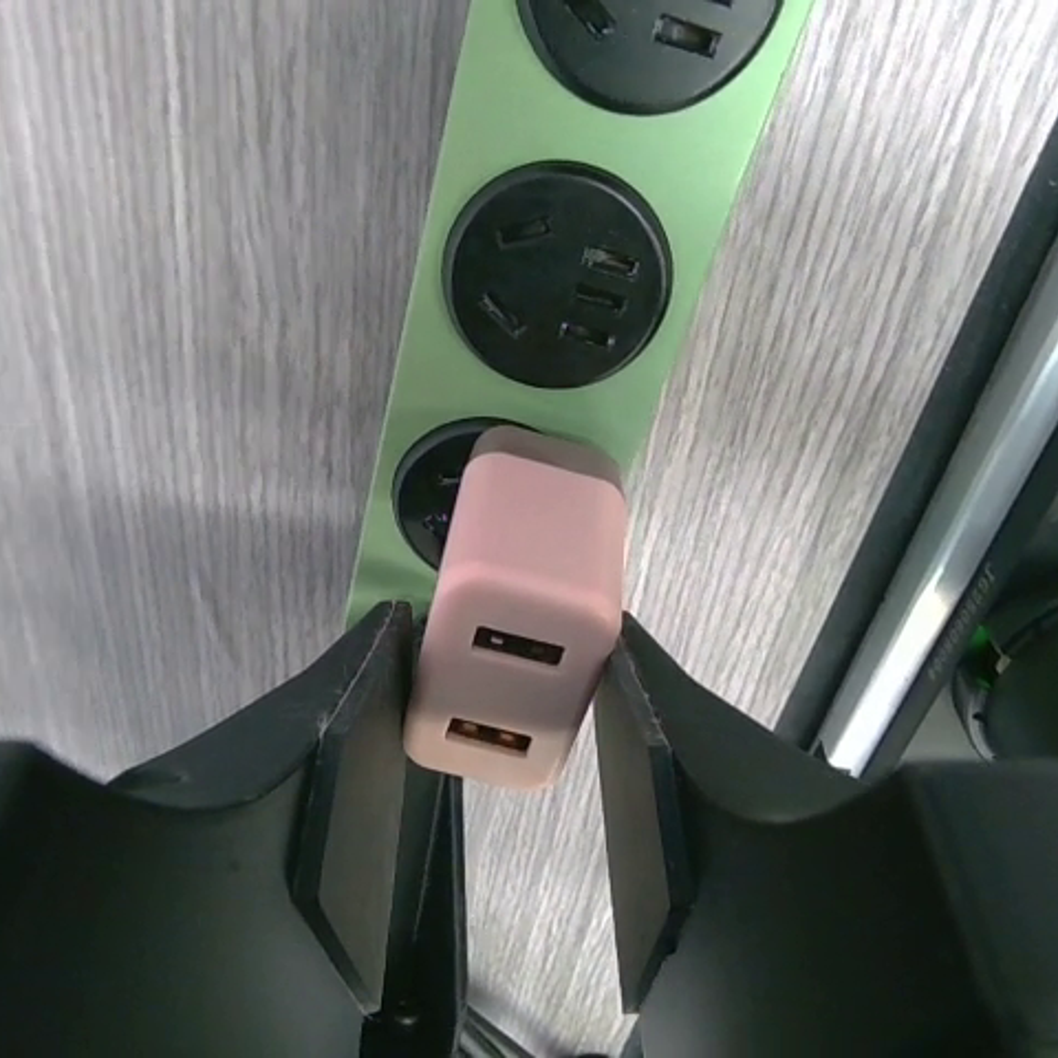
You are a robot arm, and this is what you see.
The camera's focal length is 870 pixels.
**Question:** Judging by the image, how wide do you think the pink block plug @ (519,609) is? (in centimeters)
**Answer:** The pink block plug @ (519,609): about 2.6 cm.

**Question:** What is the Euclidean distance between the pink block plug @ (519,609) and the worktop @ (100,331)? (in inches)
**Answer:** Best guess: 4.7 in.

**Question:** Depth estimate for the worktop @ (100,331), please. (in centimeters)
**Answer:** Depth: 18.0 cm.

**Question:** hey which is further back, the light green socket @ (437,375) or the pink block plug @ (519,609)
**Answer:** The more distant is the light green socket.

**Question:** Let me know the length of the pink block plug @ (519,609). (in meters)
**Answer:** Around 0.058 m, longest side.

